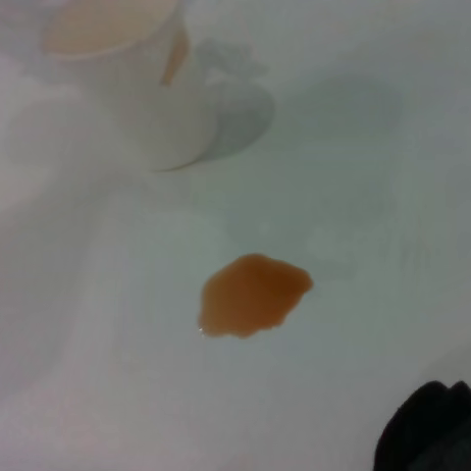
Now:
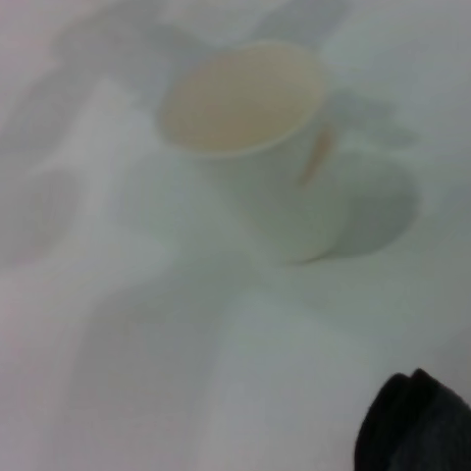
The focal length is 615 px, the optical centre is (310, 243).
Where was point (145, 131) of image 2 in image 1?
[38, 82]
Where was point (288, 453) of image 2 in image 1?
[170, 290]
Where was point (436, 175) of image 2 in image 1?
[287, 82]
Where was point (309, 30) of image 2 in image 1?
out of view
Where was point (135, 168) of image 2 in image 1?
[30, 112]
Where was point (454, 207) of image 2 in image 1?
[300, 102]
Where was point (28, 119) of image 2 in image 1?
out of view
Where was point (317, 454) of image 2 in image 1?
[193, 286]
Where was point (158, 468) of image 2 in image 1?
[62, 321]
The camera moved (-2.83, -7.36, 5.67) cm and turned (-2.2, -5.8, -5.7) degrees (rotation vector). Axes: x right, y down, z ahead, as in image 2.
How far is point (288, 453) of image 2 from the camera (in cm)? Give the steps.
Same point in image 1: (170, 290)
Lens distortion: small
Corrected for the turn = (170, 290) rotated by (2.2, 5.8, 5.7) degrees = (232, 255)
Disparity in y = 255 - 453 = -198 px
Pixels from centre = 255 - 243 = 12 px
Depth = (focal length * move down - pixels from centre * move ahead) / disparity = (615 * (-7.36) - 12 * 5.67) / (-198) = (-4526.4 - 68.04) / (-198) = -4594.44 / (-198) = 23.2 cm
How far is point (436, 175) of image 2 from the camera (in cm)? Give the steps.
Same point in image 1: (287, 82)
Lens distortion: small
Corrected for the turn = (287, 82) rotated by (2.2, 5.8, 5.7) degrees = (367, 58)
Disparity in y = 58 - 175 = -117 px
Pixels from centre = 58 - 243 = -185 px
Depth = (focal length * move down - pixels from centre * move ahead) / disparity = (615 * (-7.36) - (-185) * 5.67) / (-117) = (-4526.4 - (-1048.95)) / (-117) = -3477.45 / (-117) = 29.7 cm
